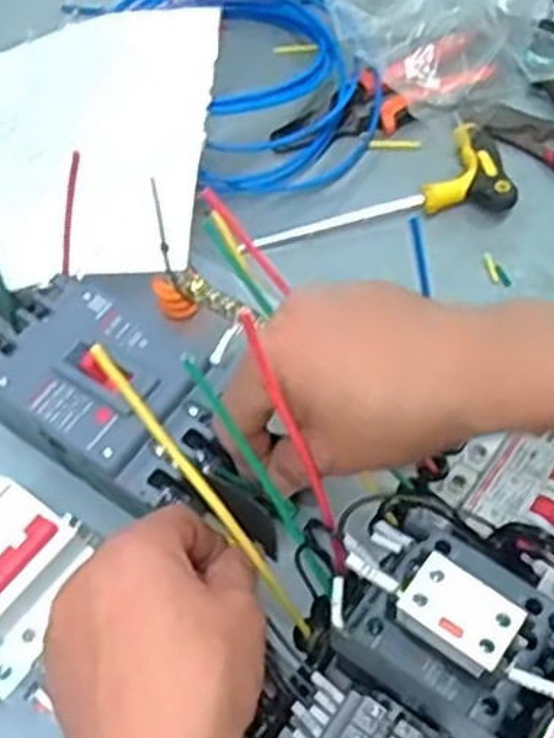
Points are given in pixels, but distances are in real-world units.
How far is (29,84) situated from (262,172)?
0.509ft

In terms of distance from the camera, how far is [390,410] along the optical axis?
35.6 centimetres

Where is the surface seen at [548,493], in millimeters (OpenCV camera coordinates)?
(119, 54, 391)

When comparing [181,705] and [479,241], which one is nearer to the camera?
[181,705]

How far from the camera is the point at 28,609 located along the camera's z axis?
41.0 cm

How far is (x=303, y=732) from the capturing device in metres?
0.392

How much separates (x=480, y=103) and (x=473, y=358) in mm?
319

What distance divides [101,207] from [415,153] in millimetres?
208

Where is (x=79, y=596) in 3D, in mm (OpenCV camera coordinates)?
(-76, 88, 360)

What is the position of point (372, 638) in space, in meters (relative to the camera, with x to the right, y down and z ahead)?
(0.037, 0.102, 0.344)

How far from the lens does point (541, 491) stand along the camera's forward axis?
0.392 m

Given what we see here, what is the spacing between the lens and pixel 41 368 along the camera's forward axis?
0.455m

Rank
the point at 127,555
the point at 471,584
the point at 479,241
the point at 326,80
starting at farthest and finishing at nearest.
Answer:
1. the point at 326,80
2. the point at 479,241
3. the point at 127,555
4. the point at 471,584

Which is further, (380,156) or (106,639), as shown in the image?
(380,156)

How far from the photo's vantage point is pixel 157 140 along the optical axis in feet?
1.800

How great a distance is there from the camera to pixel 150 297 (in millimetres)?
517

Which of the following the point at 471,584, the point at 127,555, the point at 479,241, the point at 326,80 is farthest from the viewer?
the point at 326,80

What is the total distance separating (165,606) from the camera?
13.48 inches

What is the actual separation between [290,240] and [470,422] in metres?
0.259

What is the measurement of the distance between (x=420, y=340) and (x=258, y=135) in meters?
0.310

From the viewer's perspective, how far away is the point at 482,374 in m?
0.343

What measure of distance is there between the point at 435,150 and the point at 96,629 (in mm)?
389

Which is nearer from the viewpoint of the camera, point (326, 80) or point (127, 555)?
point (127, 555)
